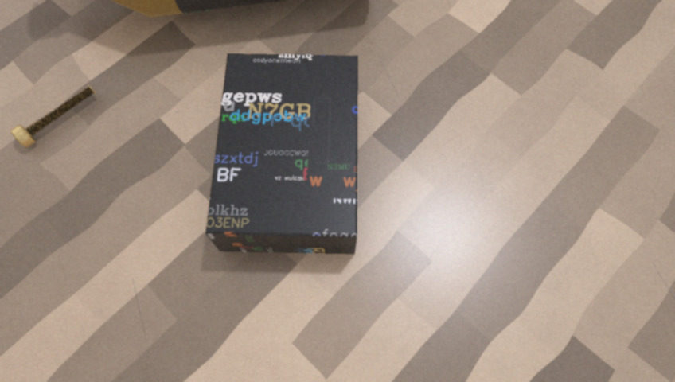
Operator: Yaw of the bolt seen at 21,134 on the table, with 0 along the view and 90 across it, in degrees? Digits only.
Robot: 47
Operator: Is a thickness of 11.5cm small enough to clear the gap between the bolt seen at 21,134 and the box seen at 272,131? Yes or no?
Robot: no
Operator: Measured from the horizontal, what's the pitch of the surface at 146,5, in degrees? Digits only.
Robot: 81
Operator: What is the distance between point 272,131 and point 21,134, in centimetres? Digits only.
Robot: 13.2
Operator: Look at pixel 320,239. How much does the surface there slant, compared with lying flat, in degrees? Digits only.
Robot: 90
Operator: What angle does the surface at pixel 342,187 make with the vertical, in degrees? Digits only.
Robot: 90
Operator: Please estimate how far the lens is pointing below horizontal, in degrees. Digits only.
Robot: 68
